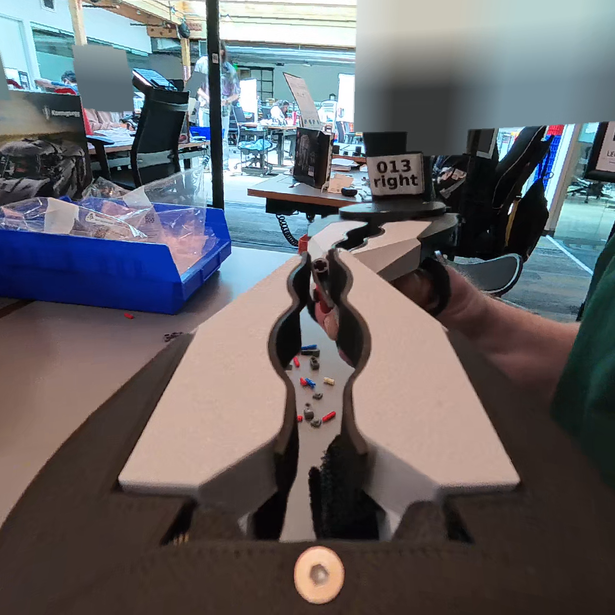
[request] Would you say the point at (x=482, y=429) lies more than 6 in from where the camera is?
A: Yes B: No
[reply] B
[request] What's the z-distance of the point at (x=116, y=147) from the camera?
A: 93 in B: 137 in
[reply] A
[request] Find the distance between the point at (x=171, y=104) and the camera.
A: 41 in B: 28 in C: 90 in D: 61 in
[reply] C
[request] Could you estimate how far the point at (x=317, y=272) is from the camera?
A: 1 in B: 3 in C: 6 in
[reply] C
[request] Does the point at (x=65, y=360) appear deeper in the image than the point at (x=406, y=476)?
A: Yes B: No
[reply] A
